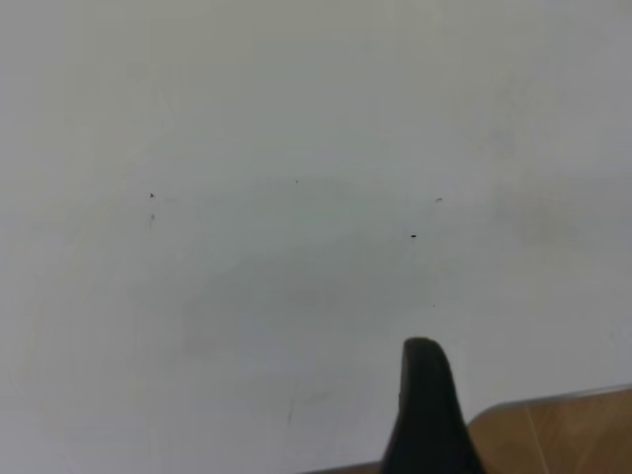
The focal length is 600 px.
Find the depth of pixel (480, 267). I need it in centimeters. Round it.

Around 46 cm

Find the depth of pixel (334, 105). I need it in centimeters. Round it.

Around 53 cm

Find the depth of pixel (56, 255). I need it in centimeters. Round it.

Around 47 cm

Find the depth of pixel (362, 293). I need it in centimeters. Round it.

Around 45 cm

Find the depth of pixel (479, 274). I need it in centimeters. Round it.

Around 46 cm

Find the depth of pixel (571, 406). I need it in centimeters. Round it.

Around 41 cm

